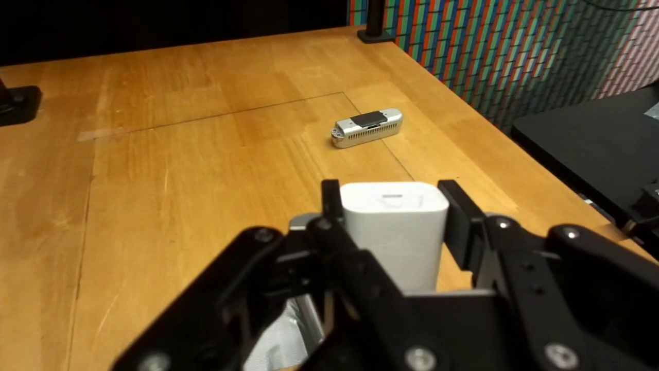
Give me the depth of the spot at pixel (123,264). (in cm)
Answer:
30.6
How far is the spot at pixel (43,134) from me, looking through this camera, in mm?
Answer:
431
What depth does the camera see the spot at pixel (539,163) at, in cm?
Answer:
43.6
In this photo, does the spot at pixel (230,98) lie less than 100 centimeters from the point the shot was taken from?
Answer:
Yes.
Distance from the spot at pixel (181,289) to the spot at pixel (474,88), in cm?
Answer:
104.3
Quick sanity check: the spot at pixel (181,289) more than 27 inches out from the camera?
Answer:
No.
